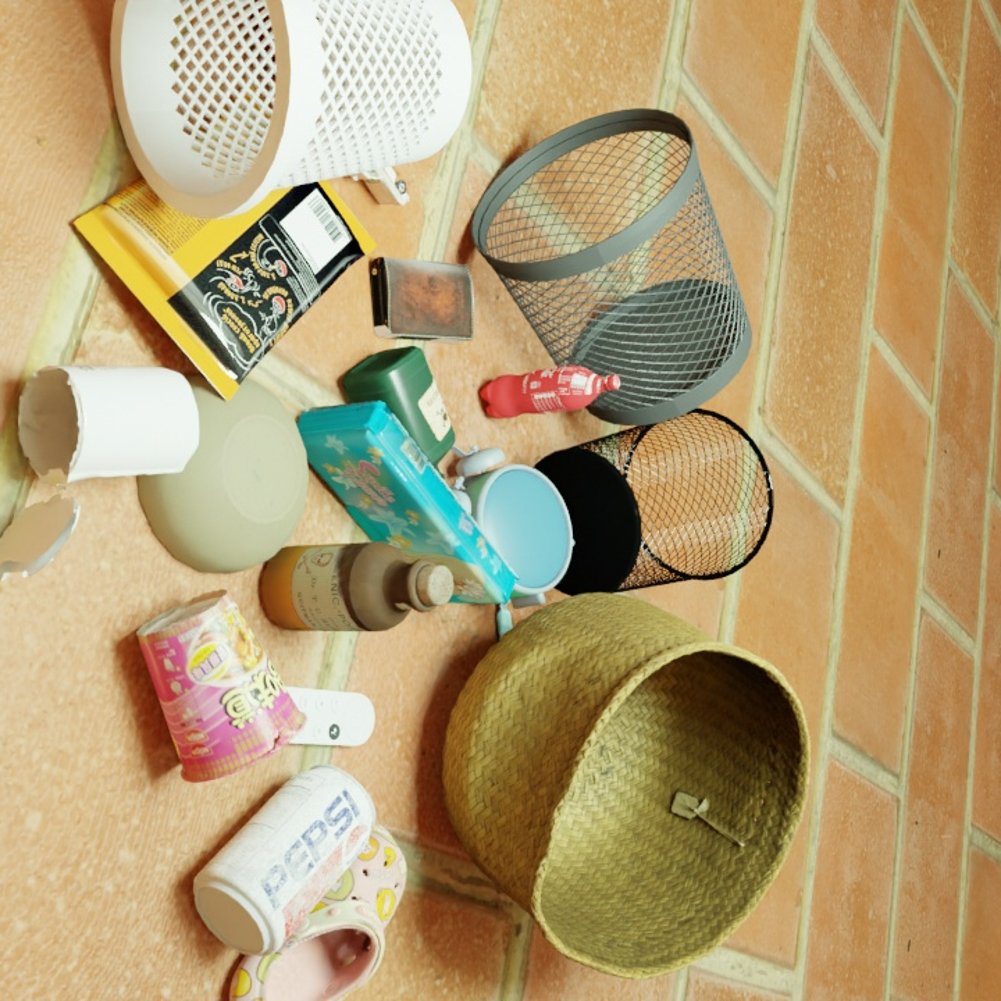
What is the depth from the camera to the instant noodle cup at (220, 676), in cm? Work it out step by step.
Opposite edges: (185, 603), (249, 765)
True size across the line of sight ≈ 12.2 cm
Size in the image = √((249 − 185)² + (765 − 603)²) = 174 px
Focal length ≈ 1280 px
Distance from the camera = focal length × true size ÷ size in the image = 1280 × 12.2 ÷ 174 = 89.7 cm
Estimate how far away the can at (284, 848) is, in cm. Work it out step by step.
Opposite edges: (355, 779), (217, 939)
True size across the line of sight ≈ 15.6 cm
Size in the image = √((355 − 217)² + (939 − 779)²) = 211 px
Distance from the camera = focal length × true size ÷ size in the image = 1280 × 15.6 ÷ 211 = 94.6 cm
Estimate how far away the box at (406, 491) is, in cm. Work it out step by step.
Opposite edges: (323, 407), (484, 604)
True size across the line of sight ≈ 21.1 cm
Size in the image = √((484 − 323)² + (604 − 407)²) = 254 px
Distance from the camera = focal length × true size ÷ size in the image = 1280 × 21.1 ÷ 254 = 106.3 cm
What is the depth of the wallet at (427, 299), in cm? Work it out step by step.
Opposite edges: (371, 299), (473, 299)
True size across the line of sight ≈ 9.2 cm
Size in the image = 473 − 371 = 102 px
Distance from the camera = focal length × true size ÷ size in the image = 1280 × 9.2 ÷ 102 = 115.5 cm
